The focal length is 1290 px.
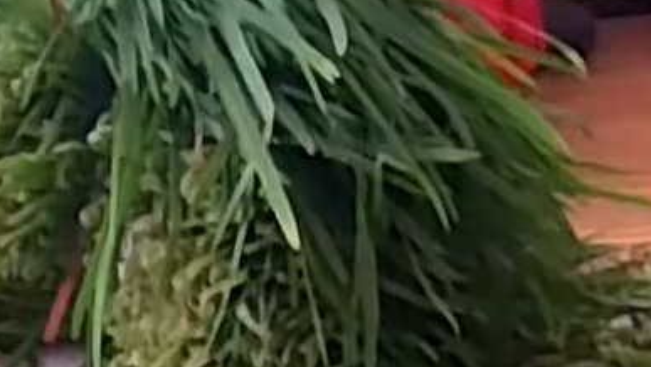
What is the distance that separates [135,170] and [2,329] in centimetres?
19.3

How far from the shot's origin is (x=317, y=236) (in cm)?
54.7

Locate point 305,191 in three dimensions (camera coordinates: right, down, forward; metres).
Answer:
(-0.009, 0.003, 0.551)

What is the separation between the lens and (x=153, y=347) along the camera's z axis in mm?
562

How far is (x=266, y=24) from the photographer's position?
1.737 feet

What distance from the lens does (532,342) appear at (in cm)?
65.1

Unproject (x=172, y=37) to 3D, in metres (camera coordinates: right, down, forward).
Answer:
(-0.067, -0.063, 0.558)

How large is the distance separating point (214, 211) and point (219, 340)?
0.184ft

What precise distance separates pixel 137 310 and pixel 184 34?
0.407 ft

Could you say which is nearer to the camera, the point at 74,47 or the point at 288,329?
the point at 288,329

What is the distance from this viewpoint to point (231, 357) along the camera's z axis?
0.56m

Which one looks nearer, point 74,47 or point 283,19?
point 283,19

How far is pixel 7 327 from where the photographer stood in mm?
700

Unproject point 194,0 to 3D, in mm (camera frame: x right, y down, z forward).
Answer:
(-57, -79, 557)

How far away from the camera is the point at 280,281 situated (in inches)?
21.55

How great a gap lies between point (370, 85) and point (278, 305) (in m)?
0.10

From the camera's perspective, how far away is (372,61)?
21.67 inches

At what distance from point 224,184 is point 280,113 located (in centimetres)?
3.8

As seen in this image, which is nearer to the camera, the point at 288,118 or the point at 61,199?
the point at 288,118

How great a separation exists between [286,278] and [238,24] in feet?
0.36

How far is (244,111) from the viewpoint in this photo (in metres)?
0.52
